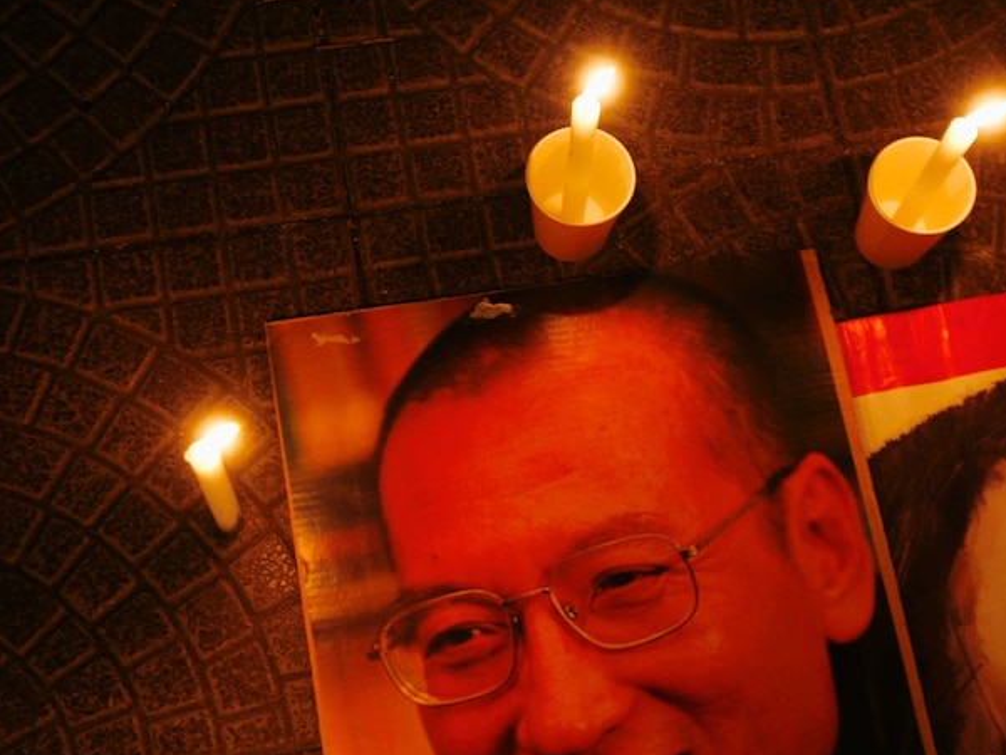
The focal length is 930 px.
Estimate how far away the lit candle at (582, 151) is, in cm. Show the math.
Endpoints: (601, 62), (564, 219)
Actual size ≈ 13.6 cm
Size in pixels = sqrt((601 - 564)^2 + (219 - 62)^2) = 161 px
Distance = focal length * actual size / size in pixels = 930 * 13.6 / 161 = 78.6 cm
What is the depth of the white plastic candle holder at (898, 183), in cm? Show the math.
Endpoints: (911, 136), (911, 266)
Actual size ≈ 11.5 cm
Size in pixels = 266 - 136 = 130 px
Distance = focal length * actual size / size in pixels = 930 * 11.5 / 130 = 82.3 cm
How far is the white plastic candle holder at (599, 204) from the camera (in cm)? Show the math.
Endpoints: (568, 127), (568, 263)
Actual size ≈ 11.9 cm
Size in pixels = 263 - 127 = 136 px
Distance = focal length * actual size / size in pixels = 930 * 11.9 / 136 = 81.4 cm
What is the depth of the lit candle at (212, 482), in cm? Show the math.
Endpoints: (221, 416), (221, 531)
Actual size ≈ 9.3 cm
Size in pixels = 531 - 416 = 115 px
Distance = focal length * actual size / size in pixels = 930 * 9.3 / 115 = 75.2 cm
